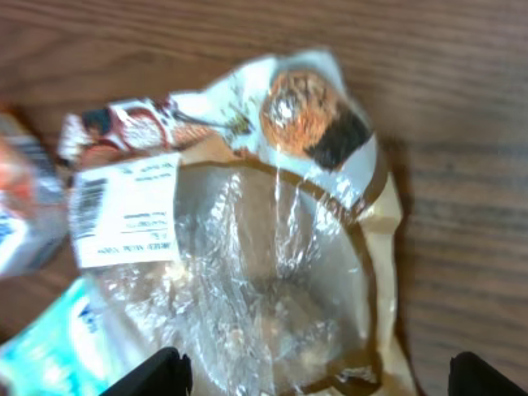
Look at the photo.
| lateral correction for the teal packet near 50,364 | left |
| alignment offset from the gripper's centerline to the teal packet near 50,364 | 4.8in left, then 2.5in down |
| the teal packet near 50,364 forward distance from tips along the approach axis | 2.6in |
